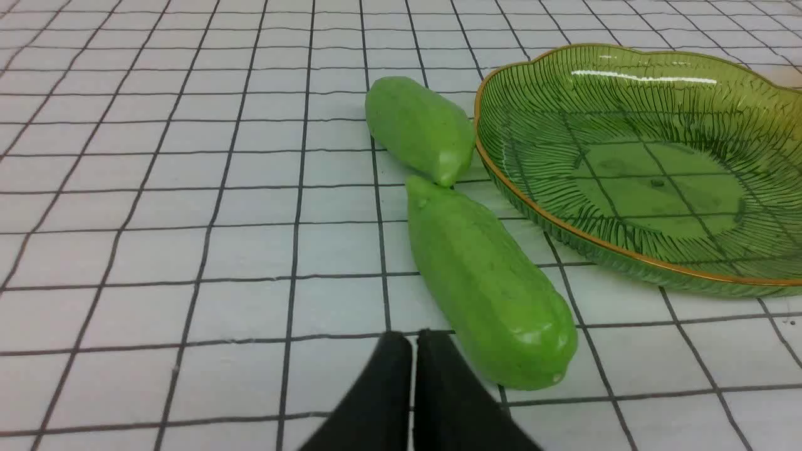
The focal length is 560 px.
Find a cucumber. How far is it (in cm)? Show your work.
Position in the image: (499, 301)
Endpoints: (442, 311), (521, 250)
Size in the image = √((521 - 442)² + (311 - 250)²) = 100 px
True size ≈ 4.5 cm
Depth = focal length × true size / size in the image = 560 × 4.5 / 100 = 25.2 cm
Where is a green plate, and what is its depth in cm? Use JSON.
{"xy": [639, 145], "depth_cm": 40.0}
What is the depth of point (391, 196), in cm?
34.8
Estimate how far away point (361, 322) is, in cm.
27.5
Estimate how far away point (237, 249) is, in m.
0.310
